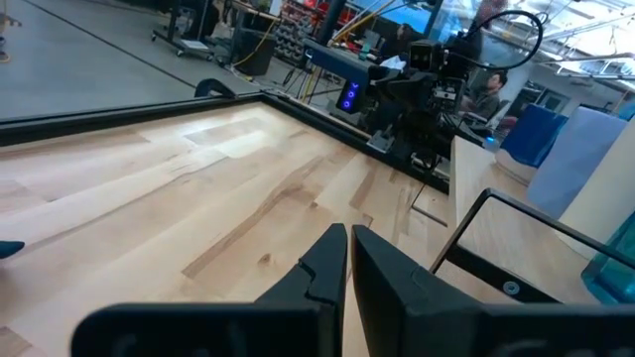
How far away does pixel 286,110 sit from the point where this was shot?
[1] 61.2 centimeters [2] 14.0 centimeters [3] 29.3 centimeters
[1]
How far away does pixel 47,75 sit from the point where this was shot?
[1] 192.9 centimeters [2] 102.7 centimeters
[1]
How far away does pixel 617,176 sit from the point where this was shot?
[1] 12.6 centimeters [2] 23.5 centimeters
[2]
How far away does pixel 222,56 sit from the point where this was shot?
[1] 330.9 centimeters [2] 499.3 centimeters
[1]
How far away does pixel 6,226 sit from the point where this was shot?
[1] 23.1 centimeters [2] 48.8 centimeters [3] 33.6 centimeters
[1]
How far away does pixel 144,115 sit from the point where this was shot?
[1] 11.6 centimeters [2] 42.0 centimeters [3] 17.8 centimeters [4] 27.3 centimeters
[2]
